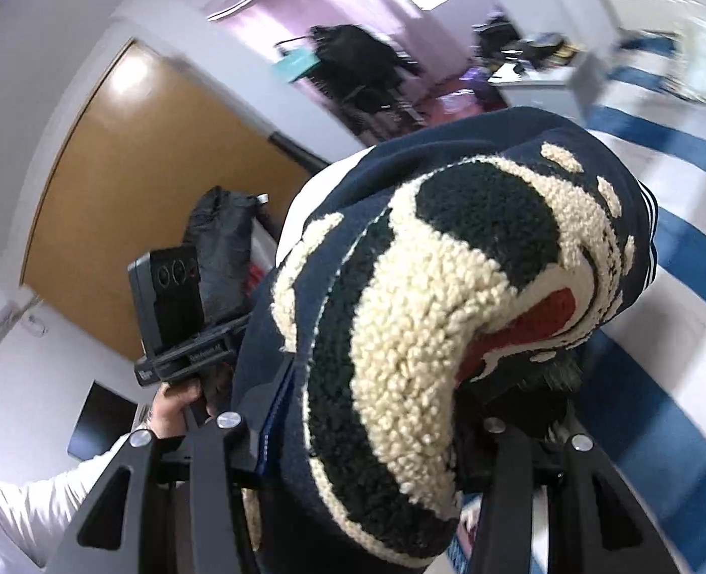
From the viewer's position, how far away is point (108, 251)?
134.5 cm

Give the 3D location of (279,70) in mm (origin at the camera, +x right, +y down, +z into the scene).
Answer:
(-483, -1373, 1577)

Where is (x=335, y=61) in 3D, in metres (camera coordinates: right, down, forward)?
(-0.134, -1.506, 1.661)

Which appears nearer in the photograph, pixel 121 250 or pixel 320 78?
pixel 121 250

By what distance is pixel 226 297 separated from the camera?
34.67 inches

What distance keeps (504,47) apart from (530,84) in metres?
0.777

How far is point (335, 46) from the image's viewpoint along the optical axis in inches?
63.19

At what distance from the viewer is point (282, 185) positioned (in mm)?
1618

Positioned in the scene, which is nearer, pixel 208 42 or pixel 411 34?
pixel 208 42

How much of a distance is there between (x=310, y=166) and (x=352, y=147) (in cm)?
44.1

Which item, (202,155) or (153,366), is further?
(202,155)

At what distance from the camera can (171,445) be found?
0.072 meters

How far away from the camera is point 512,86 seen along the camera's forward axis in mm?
1129

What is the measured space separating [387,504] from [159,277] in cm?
25.6

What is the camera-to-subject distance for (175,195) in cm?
138.6

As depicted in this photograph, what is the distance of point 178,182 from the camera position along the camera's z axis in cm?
136.6

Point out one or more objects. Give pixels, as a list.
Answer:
- bed (705, 234)

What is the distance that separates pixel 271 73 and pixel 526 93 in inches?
60.64
